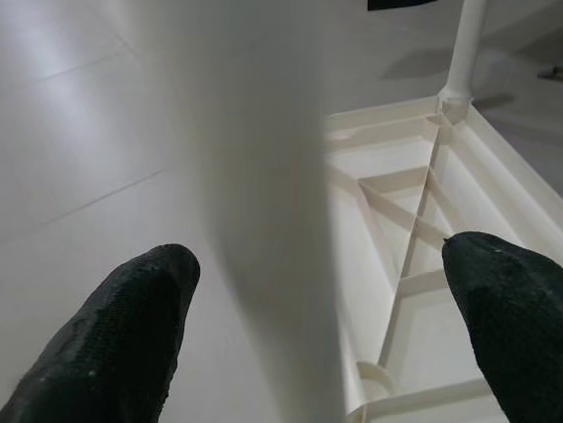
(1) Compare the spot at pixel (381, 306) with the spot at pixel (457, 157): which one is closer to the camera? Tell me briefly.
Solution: The spot at pixel (381, 306) sits closer.
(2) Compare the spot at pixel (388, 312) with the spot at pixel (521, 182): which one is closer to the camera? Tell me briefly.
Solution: The spot at pixel (388, 312) sits closer.
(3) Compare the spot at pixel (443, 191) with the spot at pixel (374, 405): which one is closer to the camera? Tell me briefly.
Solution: The spot at pixel (374, 405) sits closer.
